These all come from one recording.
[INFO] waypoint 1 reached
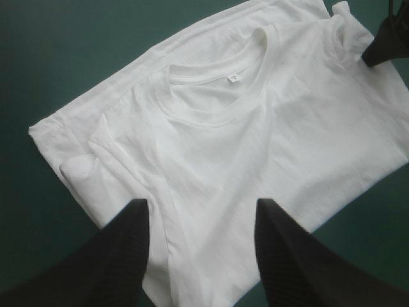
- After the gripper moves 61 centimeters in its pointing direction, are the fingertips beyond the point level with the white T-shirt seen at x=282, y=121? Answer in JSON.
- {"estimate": true}
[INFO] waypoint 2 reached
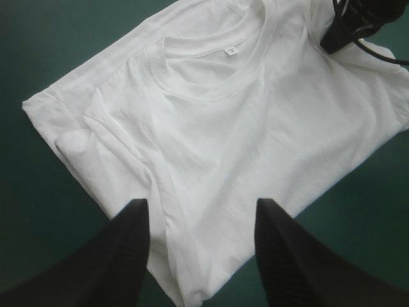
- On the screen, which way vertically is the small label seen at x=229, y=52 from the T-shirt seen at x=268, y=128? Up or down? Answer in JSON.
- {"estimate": "up"}
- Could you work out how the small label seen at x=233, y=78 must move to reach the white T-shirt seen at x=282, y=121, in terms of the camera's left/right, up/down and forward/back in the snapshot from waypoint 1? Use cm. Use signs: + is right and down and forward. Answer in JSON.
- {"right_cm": 6.3, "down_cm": 5.8, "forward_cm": -0.8}
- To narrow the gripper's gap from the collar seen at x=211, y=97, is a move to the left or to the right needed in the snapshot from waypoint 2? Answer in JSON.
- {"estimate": "right"}
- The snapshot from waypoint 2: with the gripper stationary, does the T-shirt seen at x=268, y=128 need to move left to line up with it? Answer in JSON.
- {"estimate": true}
